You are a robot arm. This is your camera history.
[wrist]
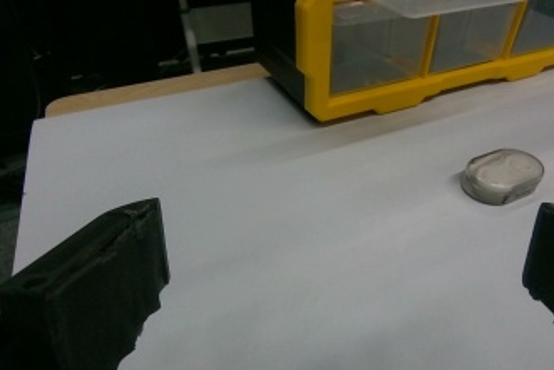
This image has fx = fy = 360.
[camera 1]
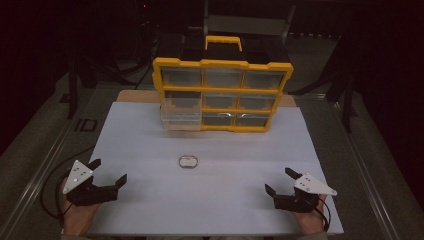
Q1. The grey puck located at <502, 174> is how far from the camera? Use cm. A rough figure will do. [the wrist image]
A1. 27 centimeters

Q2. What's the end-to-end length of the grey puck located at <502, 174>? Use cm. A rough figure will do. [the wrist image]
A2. 7 centimeters

